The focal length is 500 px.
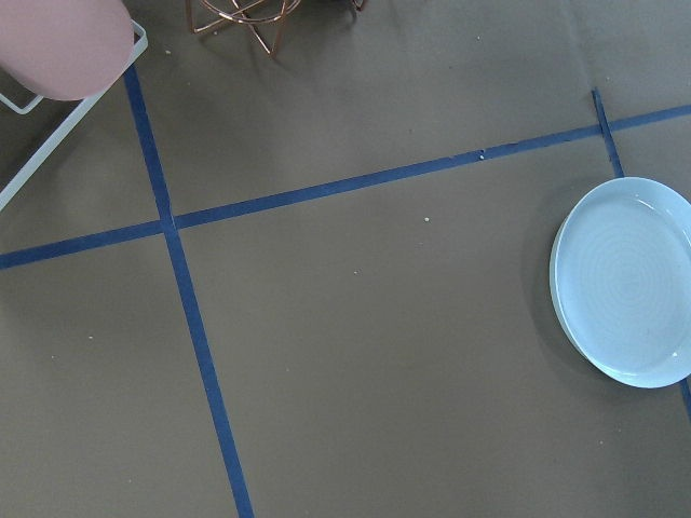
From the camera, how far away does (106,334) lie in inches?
13.47

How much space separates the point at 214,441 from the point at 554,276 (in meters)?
0.300

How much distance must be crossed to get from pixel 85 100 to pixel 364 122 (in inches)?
8.04

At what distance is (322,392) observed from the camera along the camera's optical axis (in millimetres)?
376

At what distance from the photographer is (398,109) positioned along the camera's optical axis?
419 mm

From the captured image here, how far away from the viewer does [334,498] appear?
1.214ft

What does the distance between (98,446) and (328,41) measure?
0.346 m

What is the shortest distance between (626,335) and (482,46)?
28.8 cm

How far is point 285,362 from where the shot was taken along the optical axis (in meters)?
0.372

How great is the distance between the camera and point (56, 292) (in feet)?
1.106

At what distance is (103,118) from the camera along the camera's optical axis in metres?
0.357

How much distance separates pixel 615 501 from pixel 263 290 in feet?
1.157

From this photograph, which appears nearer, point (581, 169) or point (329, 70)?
point (329, 70)

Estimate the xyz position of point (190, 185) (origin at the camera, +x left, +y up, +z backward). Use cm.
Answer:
(11.4, 5.6, -36.8)

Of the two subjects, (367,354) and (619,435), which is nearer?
(367,354)

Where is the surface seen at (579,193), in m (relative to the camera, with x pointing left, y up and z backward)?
(-0.212, 0.062, -0.457)

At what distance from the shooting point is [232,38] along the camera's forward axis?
1.273ft

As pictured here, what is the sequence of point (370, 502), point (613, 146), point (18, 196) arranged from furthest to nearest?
1. point (613, 146)
2. point (370, 502)
3. point (18, 196)

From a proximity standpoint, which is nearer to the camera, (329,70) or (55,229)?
(55,229)

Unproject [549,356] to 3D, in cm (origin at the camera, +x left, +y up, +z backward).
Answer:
(-17.4, -8.1, -43.0)

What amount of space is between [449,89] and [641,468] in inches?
14.76

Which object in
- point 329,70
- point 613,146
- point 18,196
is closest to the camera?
point 18,196

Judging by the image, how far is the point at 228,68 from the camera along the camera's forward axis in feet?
1.262
